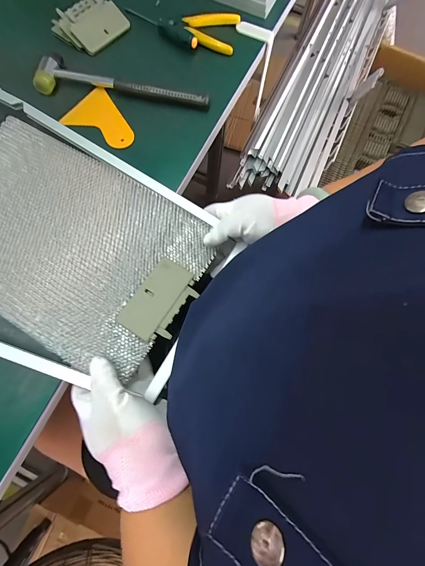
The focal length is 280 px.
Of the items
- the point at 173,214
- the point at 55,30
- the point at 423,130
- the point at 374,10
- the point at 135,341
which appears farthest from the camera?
the point at 423,130

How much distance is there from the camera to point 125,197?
33.2 cm

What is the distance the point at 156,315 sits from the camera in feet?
0.965

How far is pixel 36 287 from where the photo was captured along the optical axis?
29.9 centimetres

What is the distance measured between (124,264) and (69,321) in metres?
0.081

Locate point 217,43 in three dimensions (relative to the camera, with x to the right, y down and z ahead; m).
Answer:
(0.008, -0.371, 0.436)

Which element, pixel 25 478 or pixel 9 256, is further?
pixel 25 478

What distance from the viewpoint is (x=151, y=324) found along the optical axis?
292 millimetres

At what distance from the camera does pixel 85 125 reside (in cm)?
39.3

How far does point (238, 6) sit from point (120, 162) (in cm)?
38.1

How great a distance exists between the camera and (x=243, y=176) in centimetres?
58.6

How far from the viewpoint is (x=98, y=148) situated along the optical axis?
13.55 inches

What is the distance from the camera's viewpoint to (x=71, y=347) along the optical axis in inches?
11.07

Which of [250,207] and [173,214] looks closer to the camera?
[250,207]

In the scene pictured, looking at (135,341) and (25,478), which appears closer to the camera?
(135,341)

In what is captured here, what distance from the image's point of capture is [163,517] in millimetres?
204

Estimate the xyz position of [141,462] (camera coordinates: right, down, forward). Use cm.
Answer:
(-5.4, 13.6, 21.4)

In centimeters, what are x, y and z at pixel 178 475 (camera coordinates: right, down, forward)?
(-2.6, 14.9, 21.8)

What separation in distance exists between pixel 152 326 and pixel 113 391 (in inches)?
2.94

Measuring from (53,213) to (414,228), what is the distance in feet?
1.160

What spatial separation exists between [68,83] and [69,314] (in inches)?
13.59

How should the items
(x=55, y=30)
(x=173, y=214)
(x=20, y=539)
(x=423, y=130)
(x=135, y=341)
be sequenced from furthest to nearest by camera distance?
(x=423, y=130)
(x=20, y=539)
(x=55, y=30)
(x=173, y=214)
(x=135, y=341)

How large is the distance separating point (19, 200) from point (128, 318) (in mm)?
211
